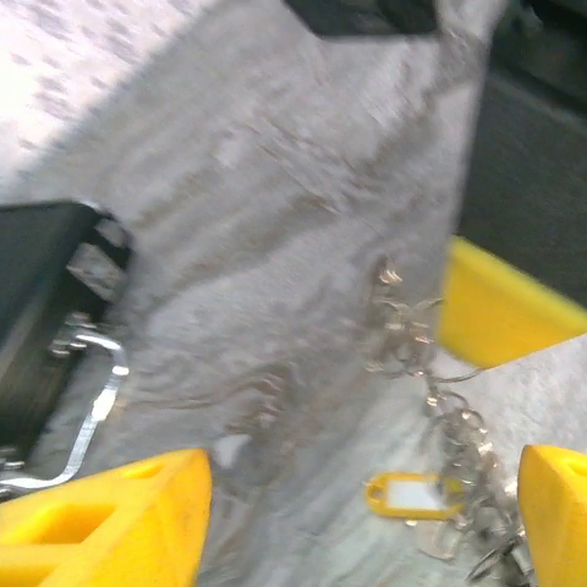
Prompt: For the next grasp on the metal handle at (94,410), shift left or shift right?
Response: With respect to the fingers, the metal handle at (94,410) is located on the left.

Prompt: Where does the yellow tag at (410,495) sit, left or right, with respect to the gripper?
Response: Compared with the jaws, the yellow tag at (410,495) is off to the right.

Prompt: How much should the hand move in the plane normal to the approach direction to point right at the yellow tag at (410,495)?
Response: To line the gripper up with the yellow tag at (410,495) in its own frame, it should move 2.6 cm right and 12.5 cm down.

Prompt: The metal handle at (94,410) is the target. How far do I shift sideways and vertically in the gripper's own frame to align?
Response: The sideways and vertical offset from the gripper's axis to the metal handle at (94,410) is 17.5 cm left and 13.3 cm down.

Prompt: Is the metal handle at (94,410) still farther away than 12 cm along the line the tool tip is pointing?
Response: Yes.

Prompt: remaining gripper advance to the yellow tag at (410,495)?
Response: Counting only the direction the gripper points, the yellow tag at (410,495) is ahead of the jaw tips by 10.6 cm.

